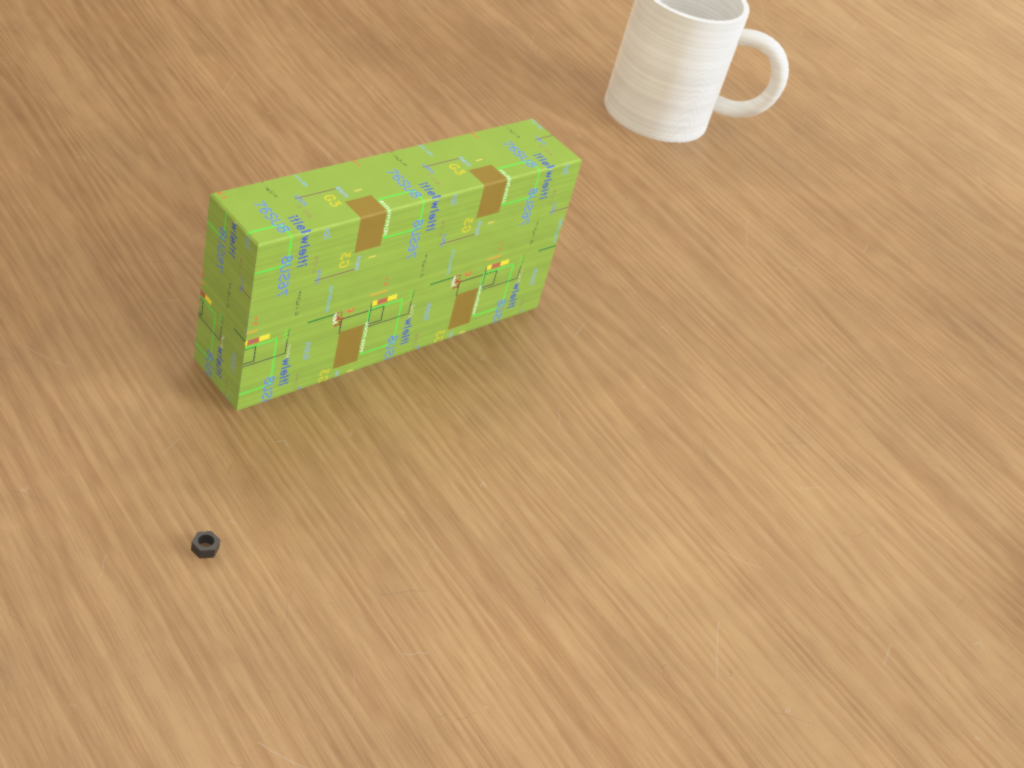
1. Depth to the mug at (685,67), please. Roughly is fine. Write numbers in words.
Eight hundred fifteen millimetres.
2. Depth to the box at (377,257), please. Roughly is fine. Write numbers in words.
Five hundred eighty-three millimetres.
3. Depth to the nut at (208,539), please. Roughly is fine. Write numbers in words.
Five hundred thirty-one millimetres.
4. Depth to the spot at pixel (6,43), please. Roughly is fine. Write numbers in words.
Seven hundred sixty-three millimetres.
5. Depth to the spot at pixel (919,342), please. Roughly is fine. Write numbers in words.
Seven hundred forty-eight millimetres.
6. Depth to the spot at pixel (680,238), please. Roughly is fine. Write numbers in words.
Seven hundred seventy-one millimetres.
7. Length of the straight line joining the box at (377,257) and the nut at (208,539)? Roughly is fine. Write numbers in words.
One hundred forty millimetres.
